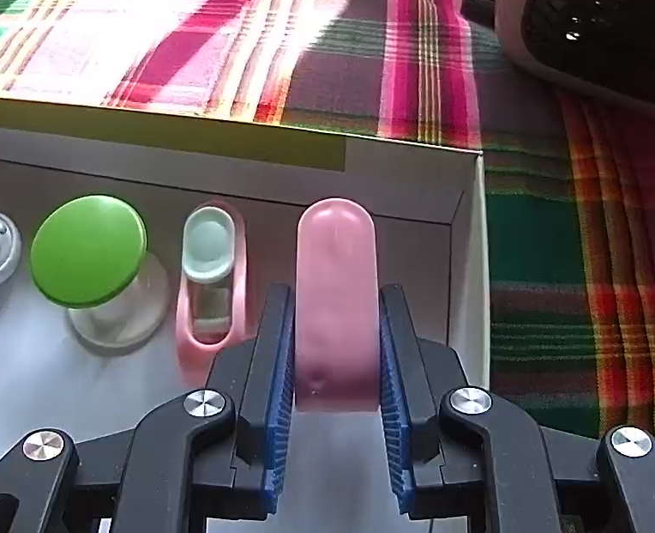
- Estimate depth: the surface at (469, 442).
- 7.8 centimeters
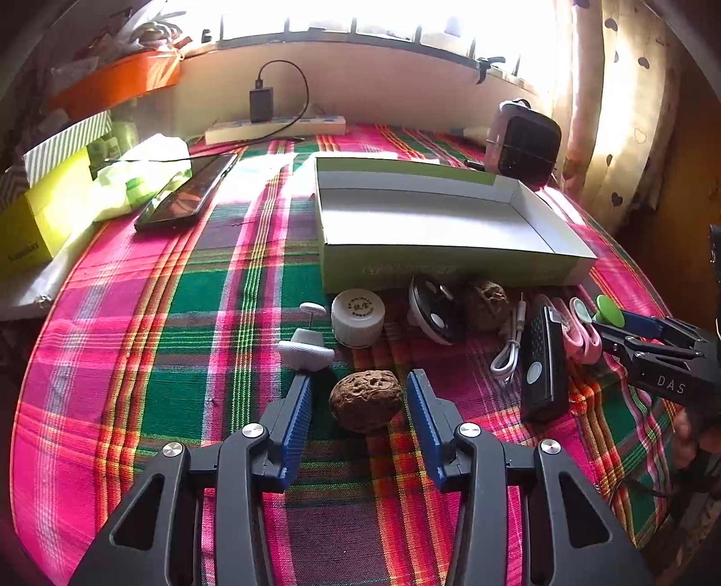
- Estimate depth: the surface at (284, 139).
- 38.5 centimeters
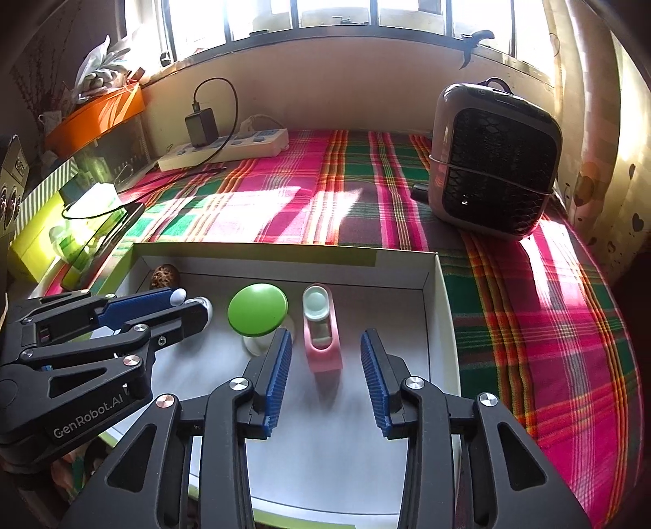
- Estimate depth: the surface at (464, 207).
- 18.7 centimeters
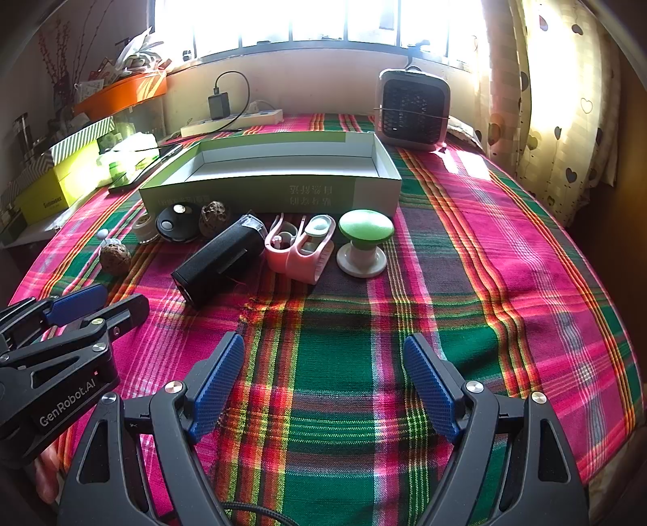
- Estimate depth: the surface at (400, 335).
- 12.6 centimeters
